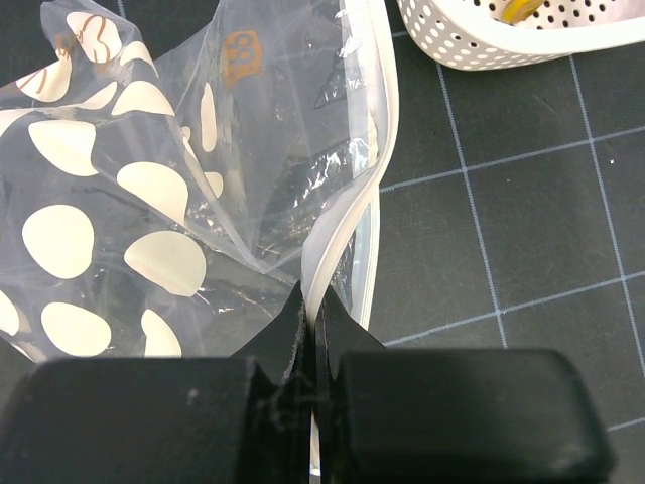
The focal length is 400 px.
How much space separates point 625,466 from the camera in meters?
0.296

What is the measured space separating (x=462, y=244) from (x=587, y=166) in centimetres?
11.5

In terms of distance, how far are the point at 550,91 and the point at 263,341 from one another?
308 millimetres

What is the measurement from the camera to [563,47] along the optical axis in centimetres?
20.4

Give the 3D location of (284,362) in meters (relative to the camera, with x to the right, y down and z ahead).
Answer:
(-0.008, 0.023, 0.078)

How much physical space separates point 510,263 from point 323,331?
0.238 m

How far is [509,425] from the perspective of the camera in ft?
0.100

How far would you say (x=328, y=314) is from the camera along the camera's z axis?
111mm

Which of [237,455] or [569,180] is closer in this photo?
[237,455]

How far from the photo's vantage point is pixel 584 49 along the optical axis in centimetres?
20.6

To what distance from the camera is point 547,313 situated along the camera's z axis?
0.961ft

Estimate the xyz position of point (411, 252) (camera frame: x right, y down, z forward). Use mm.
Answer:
(63, 6, 285)

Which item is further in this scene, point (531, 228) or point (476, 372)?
point (531, 228)

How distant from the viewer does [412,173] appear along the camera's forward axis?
286mm

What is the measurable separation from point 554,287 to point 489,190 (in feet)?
0.291

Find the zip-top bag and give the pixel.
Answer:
[151,202]

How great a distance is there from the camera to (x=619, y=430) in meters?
0.296
